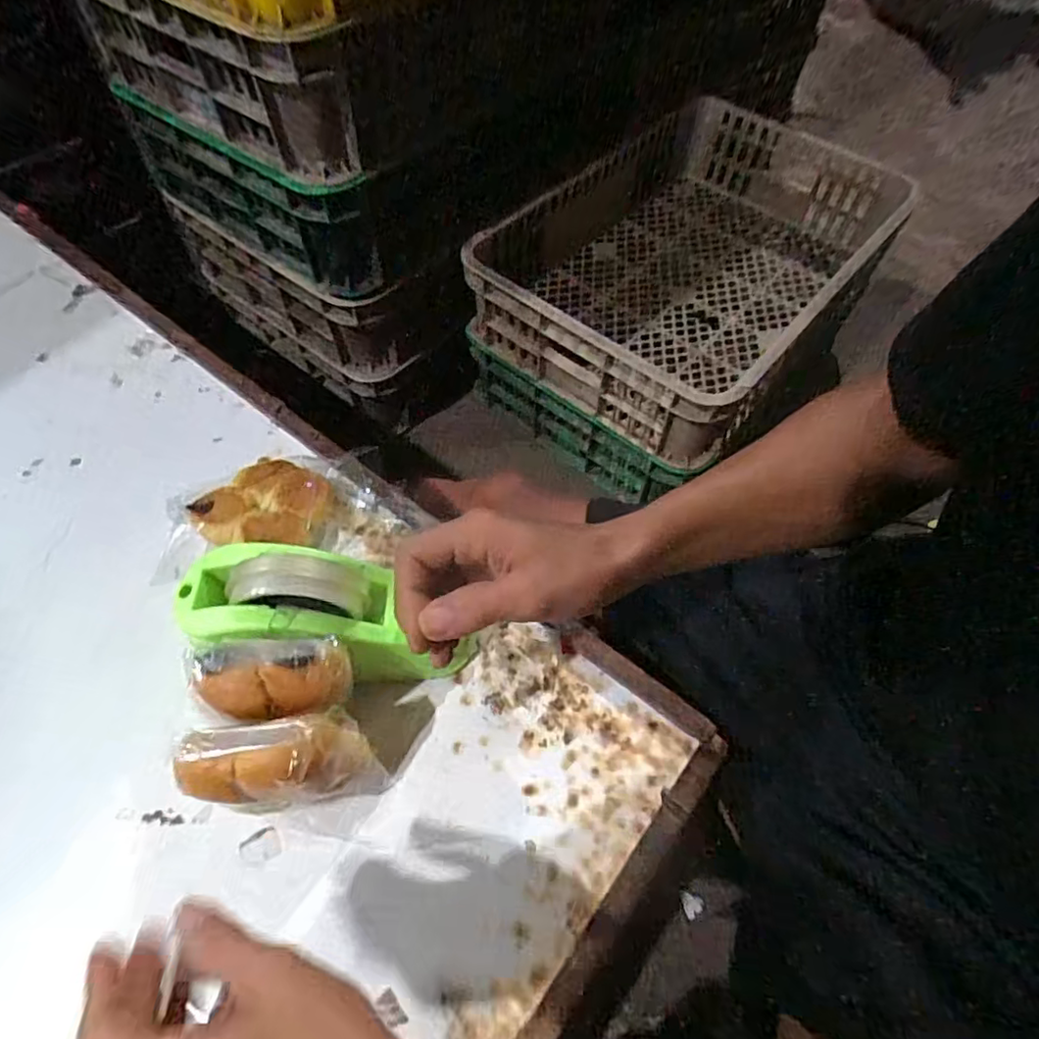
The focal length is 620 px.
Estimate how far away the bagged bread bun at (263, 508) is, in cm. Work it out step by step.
Edge pixels: (188, 504), (340, 504)
Actual span ≈ 13.9 cm
Span in the image = 340 − 188 = 152 px
Distance = focal length × actual span ÷ span in the image = 620 × 13.9 ÷ 152 = 56.7 cm
